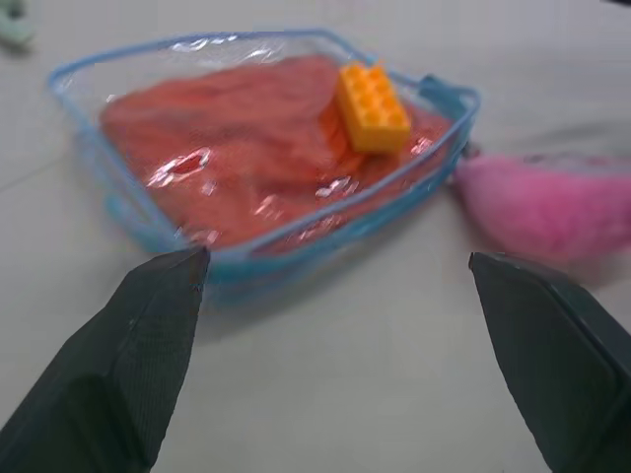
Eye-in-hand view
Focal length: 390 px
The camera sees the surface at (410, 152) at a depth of 25.2 centimetres.
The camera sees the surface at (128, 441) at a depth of 6.1 centimetres.
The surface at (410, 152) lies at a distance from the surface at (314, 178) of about 7.3 centimetres.
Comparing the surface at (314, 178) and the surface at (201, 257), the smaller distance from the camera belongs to the surface at (201, 257).
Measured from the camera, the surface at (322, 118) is 25.6 centimetres away.
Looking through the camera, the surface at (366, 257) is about 22.2 centimetres away.
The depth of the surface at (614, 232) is 19.8 centimetres.
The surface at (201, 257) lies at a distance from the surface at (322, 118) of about 18.3 centimetres.
